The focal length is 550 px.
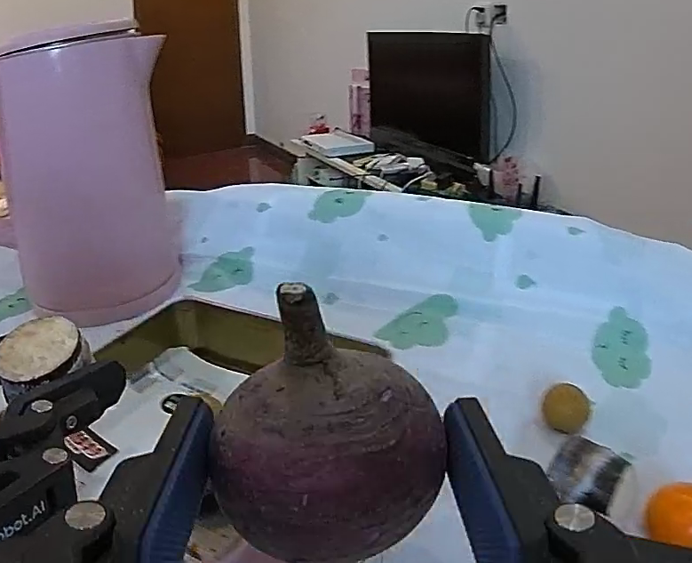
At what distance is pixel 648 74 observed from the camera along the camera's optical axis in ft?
3.984

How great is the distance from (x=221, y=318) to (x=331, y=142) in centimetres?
213.0

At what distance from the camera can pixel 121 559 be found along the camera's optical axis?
67 mm

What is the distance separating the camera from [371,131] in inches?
92.50

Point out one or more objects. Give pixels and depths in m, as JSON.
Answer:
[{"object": "round purple beet", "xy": [328, 473], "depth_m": 0.095}, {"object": "small yellow-brown fruit", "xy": [566, 408], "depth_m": 0.275}, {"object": "tray", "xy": [229, 324], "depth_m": 0.333}]

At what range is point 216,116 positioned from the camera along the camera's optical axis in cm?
420.7

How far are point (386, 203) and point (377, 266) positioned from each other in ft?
0.194

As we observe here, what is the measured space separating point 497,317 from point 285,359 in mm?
296

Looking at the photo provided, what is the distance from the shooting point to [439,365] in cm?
34.4

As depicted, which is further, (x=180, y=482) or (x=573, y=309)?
(x=573, y=309)

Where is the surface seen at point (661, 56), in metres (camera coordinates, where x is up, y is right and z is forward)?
(0.576, 0.826, 1.161)

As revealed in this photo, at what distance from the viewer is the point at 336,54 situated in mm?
2772

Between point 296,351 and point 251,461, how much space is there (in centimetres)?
2.3

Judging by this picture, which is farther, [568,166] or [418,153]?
[418,153]

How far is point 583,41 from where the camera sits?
4.537 ft

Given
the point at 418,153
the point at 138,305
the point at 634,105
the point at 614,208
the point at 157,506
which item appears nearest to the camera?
the point at 157,506

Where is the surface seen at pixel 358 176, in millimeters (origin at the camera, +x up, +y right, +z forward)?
(394, 48, 2031)

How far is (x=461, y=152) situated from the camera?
6.004ft
